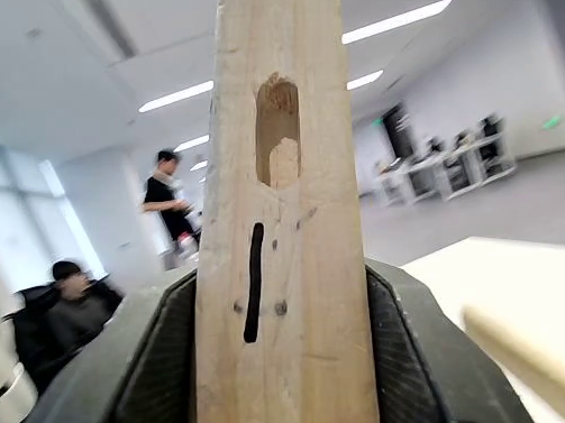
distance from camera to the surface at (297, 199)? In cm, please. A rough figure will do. The surface at (297, 199) sits about 8 cm away.
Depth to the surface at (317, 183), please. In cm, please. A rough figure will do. It's about 9 cm away.
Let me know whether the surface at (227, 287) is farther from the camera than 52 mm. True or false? true
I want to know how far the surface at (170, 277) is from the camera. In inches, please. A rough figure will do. Roughly 3 in from the viewpoint.
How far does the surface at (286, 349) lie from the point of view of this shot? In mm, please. About 70 mm.
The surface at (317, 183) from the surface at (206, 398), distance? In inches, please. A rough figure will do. Around 2 in.
